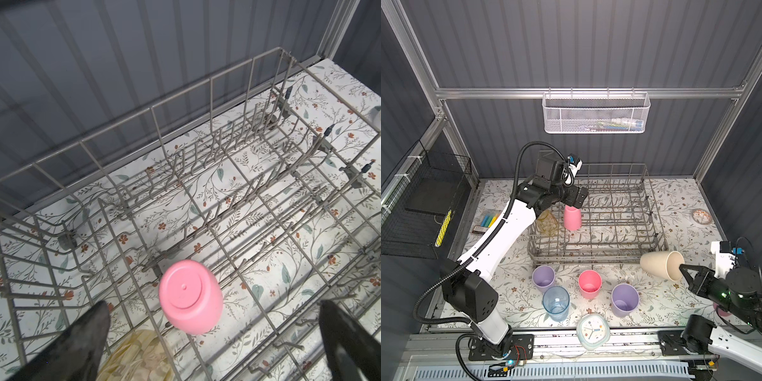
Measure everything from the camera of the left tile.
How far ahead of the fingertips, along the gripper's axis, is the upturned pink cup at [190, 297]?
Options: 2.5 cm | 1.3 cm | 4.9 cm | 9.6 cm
9.6 cm

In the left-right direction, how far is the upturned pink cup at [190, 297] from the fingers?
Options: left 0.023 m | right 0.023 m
left 0.023 m

